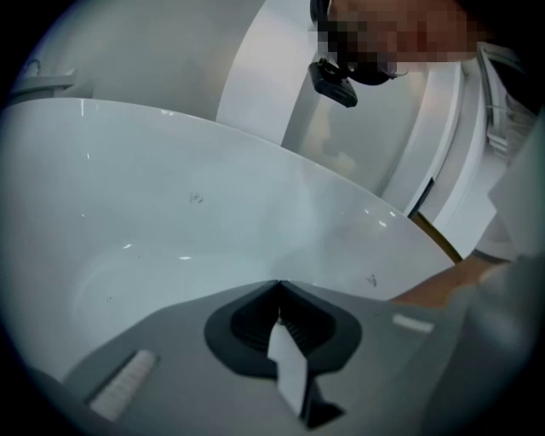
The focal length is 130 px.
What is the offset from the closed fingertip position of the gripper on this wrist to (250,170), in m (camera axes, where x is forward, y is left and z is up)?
(0.210, 0.070, 0.176)

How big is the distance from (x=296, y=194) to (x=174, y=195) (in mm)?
346

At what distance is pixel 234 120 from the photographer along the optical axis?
0.293m

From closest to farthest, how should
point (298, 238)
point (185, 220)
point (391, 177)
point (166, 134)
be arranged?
point (166, 134), point (185, 220), point (298, 238), point (391, 177)

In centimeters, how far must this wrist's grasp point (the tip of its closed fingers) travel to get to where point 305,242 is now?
33.3

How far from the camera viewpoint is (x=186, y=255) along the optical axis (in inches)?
13.46

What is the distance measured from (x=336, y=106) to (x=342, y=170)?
0.323 meters

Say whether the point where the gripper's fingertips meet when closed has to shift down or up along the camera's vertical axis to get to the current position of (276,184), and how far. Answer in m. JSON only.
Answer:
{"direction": "up", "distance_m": 0.145}

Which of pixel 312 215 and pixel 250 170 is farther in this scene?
pixel 312 215

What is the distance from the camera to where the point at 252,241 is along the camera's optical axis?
0.404 metres

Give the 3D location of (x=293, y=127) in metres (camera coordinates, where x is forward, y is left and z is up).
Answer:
(0.471, -0.079, 0.381)

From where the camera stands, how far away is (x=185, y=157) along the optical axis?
10.51 inches

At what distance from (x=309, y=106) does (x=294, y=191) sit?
40.1 cm

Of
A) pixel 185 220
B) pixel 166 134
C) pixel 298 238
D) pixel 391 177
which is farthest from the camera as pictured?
pixel 391 177

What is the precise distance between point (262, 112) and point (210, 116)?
25.4 centimetres

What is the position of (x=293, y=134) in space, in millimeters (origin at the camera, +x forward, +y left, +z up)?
(488, -80, 357)

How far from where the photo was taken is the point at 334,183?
14.38 inches

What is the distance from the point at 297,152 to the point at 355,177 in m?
0.396

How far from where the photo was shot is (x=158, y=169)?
0.835 ft

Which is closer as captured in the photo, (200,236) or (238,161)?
(238,161)

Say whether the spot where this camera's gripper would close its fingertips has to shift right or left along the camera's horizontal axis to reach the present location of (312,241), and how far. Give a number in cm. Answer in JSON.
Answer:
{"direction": "right", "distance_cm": 12.0}

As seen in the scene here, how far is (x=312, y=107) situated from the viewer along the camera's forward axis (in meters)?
0.428

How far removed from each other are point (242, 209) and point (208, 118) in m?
0.397

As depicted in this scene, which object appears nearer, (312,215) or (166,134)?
(166,134)

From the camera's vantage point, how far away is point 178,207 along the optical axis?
0.309 m

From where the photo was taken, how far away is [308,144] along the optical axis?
523 millimetres

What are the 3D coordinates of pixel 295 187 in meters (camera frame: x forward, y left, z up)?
(0.359, -0.061, 0.086)
